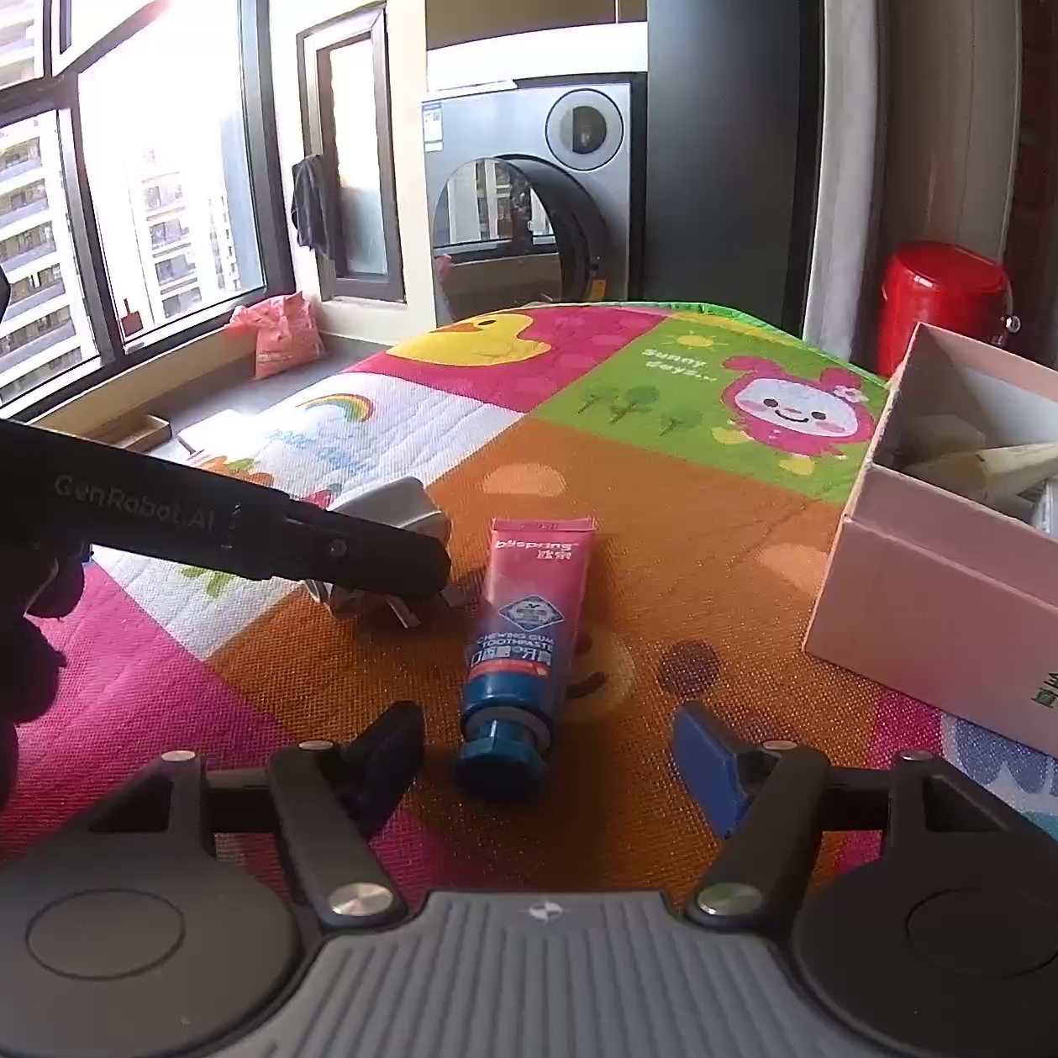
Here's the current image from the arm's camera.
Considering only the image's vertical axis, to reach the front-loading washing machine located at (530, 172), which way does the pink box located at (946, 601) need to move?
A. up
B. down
A
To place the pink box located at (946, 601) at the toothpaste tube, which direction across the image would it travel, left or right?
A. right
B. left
B
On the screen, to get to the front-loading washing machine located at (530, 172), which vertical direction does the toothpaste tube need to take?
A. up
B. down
A
